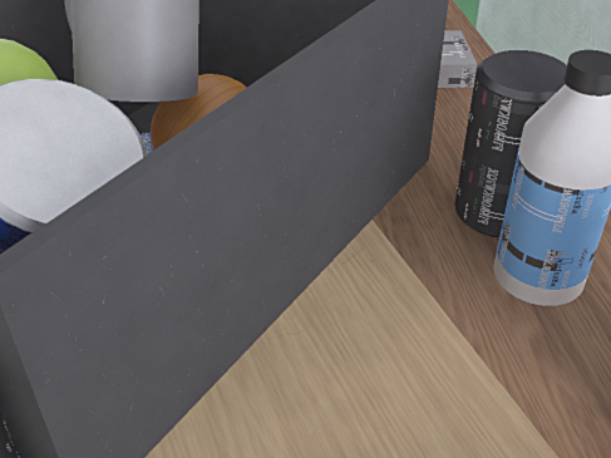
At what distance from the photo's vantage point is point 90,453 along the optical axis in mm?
362

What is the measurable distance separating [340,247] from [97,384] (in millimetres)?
226

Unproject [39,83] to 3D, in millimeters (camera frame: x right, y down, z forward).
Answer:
(-125, -69, 352)

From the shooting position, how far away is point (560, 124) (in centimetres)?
42.0

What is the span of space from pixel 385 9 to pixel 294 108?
10.0 cm

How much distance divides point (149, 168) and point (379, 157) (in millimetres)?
240

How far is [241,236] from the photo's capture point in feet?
1.33

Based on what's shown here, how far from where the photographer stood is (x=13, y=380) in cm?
31.7

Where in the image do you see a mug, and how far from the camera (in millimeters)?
[133,6], 416 millimeters

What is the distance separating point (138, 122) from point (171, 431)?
12.70 inches

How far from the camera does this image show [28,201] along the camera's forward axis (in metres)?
0.32

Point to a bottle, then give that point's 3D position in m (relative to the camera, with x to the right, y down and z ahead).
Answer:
[563,185], at (0.150, -0.026, 0.429)

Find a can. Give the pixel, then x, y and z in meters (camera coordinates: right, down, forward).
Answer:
(37, 156), at (-0.120, -0.033, 0.334)

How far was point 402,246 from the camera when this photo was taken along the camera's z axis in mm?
537

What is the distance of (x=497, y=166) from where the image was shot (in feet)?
1.64

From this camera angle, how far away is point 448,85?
0.71 meters

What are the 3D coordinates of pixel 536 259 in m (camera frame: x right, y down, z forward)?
(0.147, 0.019, 0.470)
